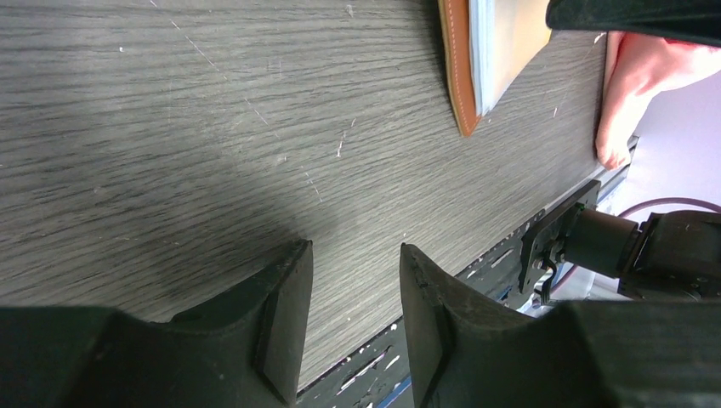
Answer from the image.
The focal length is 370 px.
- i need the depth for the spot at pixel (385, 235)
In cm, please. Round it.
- 19 cm.
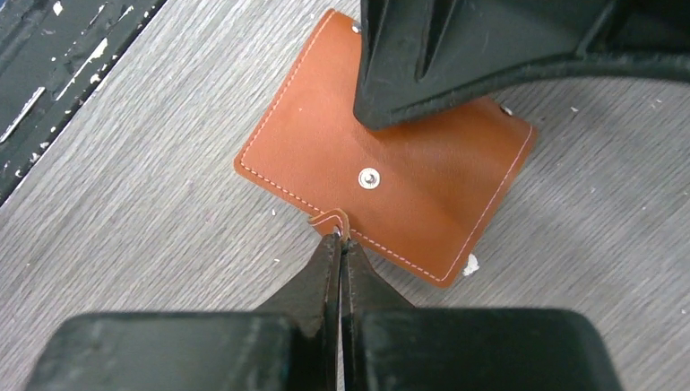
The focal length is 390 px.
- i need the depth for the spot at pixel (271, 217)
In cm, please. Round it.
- 19 cm.
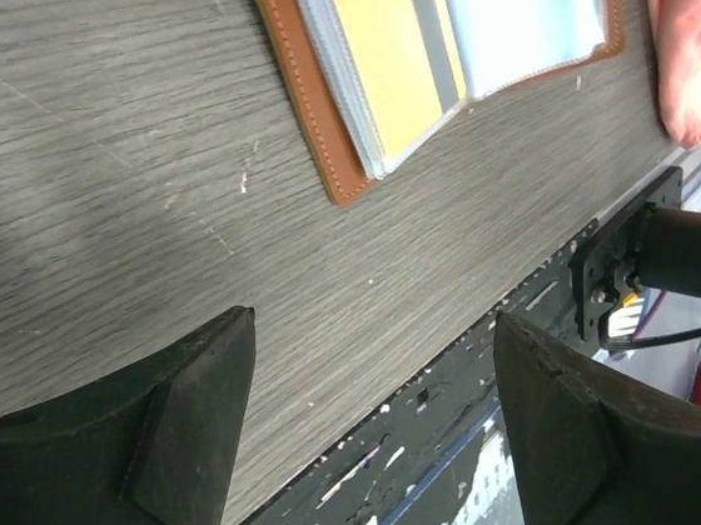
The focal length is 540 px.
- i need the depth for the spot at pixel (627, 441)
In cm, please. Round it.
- 7 cm.
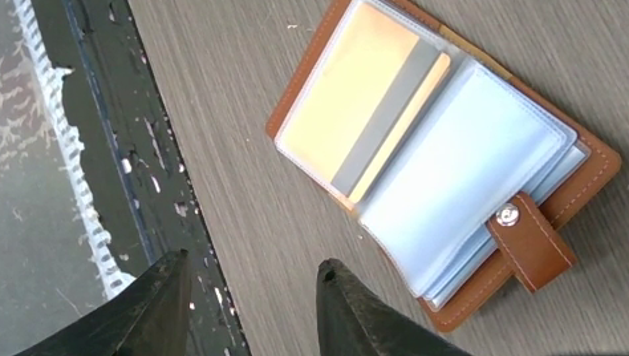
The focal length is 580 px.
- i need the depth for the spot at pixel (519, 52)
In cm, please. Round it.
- 26 cm.
